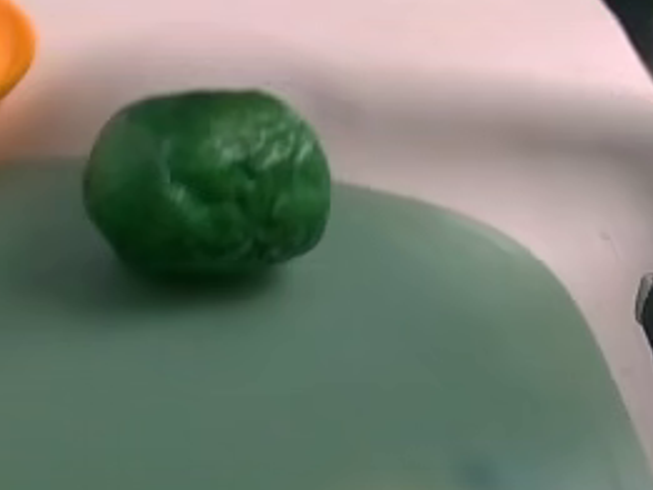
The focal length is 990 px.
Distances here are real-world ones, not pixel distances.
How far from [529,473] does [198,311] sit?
0.301ft

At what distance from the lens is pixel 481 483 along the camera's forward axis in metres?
0.22

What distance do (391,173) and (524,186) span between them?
0.05 metres

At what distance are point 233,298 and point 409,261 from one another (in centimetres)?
5.7

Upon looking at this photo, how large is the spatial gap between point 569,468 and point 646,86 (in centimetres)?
26.0

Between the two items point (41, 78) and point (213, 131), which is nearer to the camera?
point (213, 131)

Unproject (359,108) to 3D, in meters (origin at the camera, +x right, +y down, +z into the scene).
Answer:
(0.012, -0.053, 0.387)

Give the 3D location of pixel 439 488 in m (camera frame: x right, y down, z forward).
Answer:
(0.024, 0.053, 0.220)

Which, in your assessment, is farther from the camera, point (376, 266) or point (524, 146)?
point (524, 146)

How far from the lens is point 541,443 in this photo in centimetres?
23.7

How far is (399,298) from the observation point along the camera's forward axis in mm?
278

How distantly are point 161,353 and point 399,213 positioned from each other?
0.10 metres

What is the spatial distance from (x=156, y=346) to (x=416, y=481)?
0.238 feet

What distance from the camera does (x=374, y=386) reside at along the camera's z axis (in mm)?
245

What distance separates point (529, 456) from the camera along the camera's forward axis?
233mm

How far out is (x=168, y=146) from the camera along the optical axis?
0.813 ft

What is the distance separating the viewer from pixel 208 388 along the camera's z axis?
0.24 m

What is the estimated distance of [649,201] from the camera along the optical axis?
0.35 m

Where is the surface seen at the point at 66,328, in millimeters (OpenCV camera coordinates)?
(-67, 22, 248)

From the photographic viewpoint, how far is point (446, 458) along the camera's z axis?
0.23m
